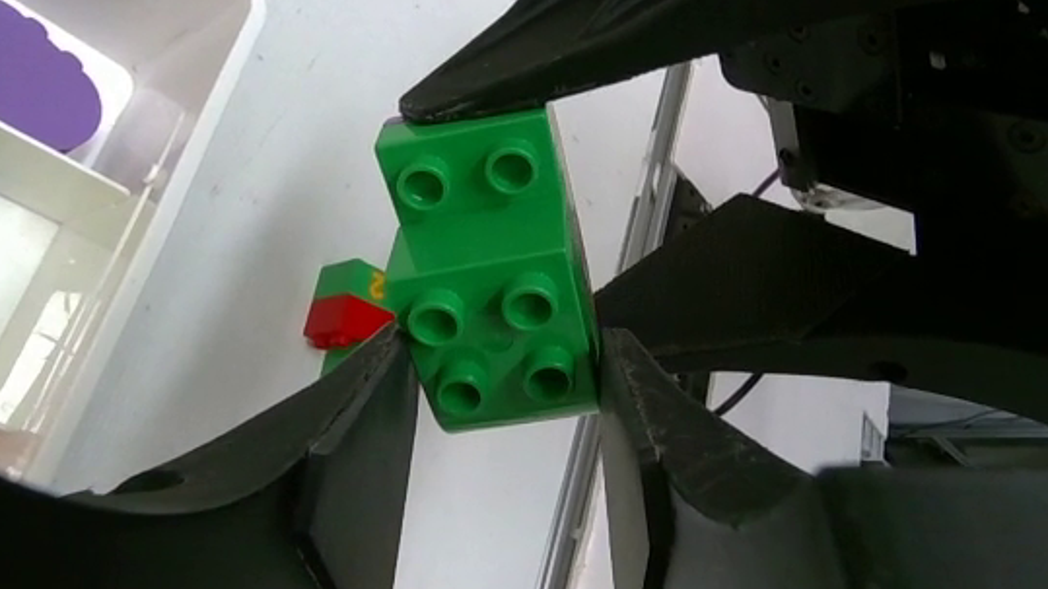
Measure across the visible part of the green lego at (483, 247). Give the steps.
True span ~ 5.6 cm
Edges: (470, 122), (503, 423)
Span in pixels = sqrt((503 - 470)**2 + (423 - 122)**2) = 303 px
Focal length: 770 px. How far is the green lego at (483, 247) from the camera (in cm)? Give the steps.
Depth = focal length * true span / span in pixels = 770 * 5.6 / 303 = 14.2 cm
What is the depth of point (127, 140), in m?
0.32
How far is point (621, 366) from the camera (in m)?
0.12
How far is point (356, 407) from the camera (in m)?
0.10
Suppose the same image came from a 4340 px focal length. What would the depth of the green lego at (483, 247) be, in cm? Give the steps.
Depth = focal length * true span / span in pixels = 4340 * 5.6 / 303 = 80.2 cm
